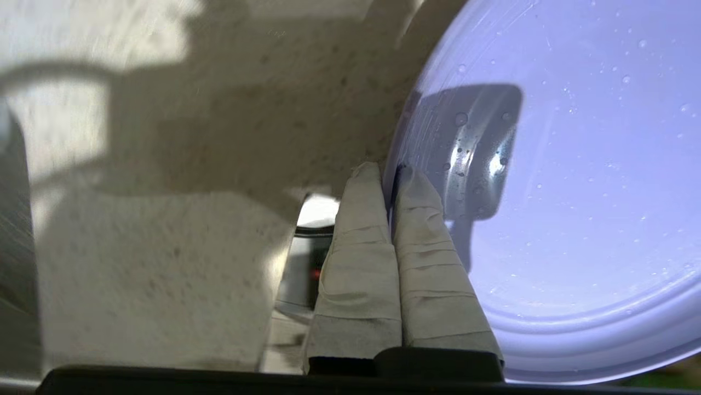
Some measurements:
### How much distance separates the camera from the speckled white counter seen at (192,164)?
35.9 cm

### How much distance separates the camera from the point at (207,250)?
40.2 cm

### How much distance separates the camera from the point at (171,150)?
35.2 cm

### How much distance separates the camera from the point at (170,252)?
40.5 cm

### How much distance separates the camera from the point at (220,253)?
40.2 cm

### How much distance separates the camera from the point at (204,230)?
39.2 cm

